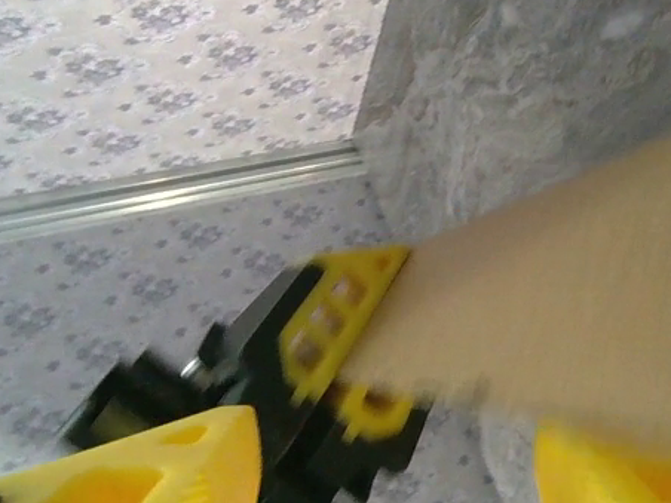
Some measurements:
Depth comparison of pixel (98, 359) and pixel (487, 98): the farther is pixel (98, 359).
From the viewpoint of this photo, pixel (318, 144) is 0.78 metres away.
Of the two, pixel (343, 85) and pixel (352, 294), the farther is pixel (343, 85).
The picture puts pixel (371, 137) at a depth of 0.72 metres.
